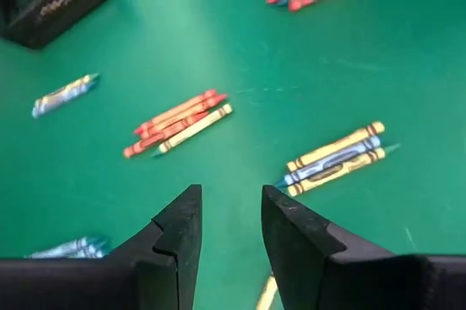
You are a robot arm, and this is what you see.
Where does the yellow crayon located at (x=372, y=129) sit, left or right, with respect to the gripper?
Right

At what distance from the camera does the yellow crayon located at (x=372, y=129) appear (mm)?
About 220 millimetres

How far ahead of the fingertips is the yellow-green crayon located at (x=215, y=116), measured along the gripper's pointing direction (mm)?
About 163 millimetres

